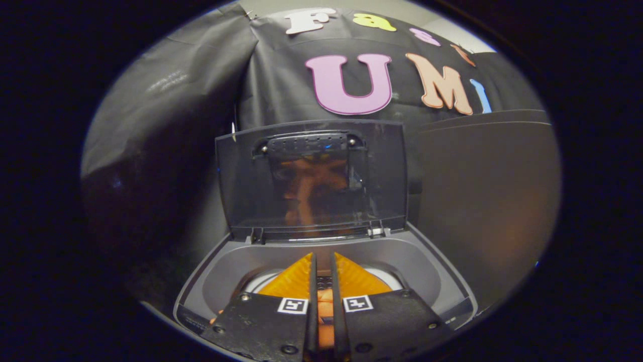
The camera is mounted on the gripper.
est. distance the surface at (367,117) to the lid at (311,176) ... 352mm
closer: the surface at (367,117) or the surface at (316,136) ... the surface at (316,136)
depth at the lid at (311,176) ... 260mm
